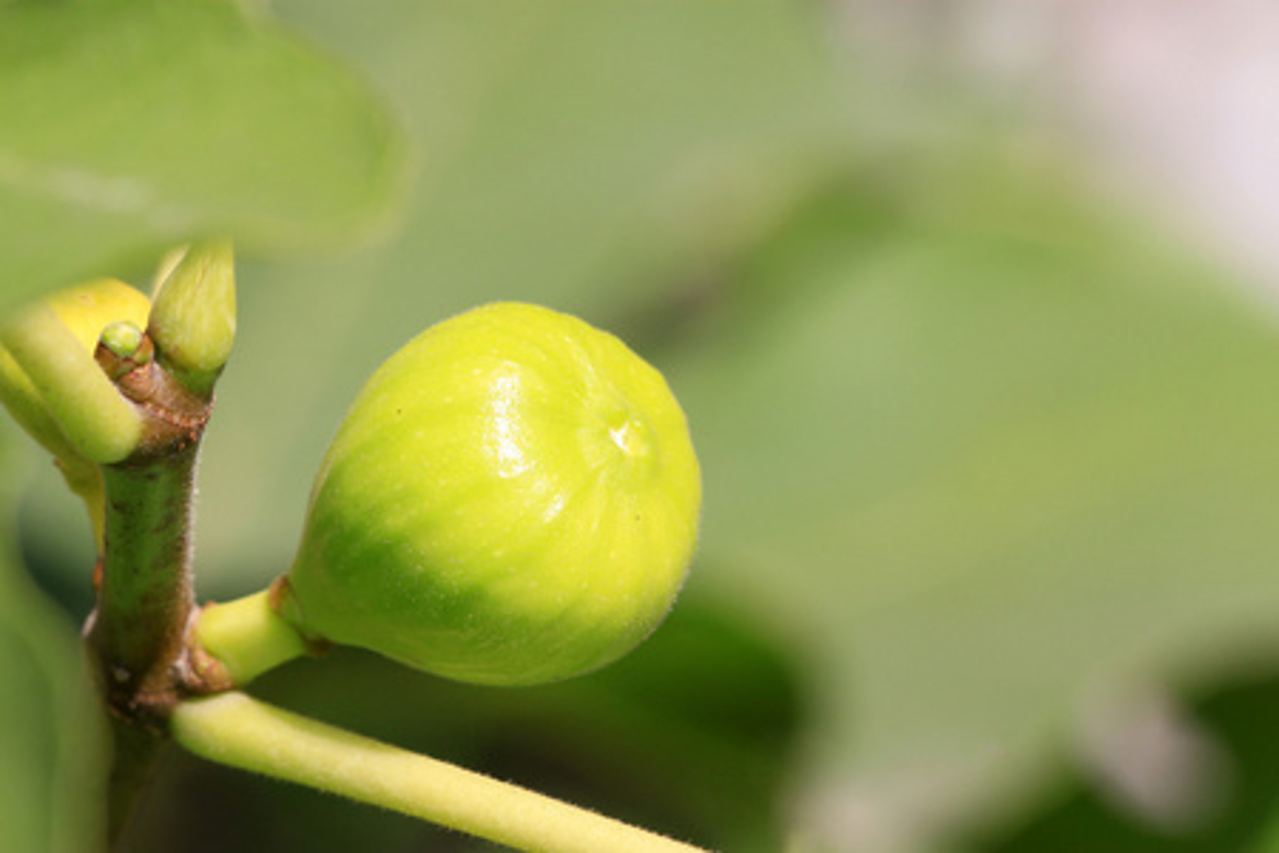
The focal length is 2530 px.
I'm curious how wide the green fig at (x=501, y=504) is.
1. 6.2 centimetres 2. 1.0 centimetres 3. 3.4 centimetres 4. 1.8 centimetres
3
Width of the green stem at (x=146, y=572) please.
0.8 centimetres.
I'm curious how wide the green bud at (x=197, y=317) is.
0.7 centimetres.
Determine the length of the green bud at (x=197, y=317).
1.2 centimetres.
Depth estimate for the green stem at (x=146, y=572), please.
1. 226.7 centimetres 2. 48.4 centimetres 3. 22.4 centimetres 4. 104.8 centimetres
3
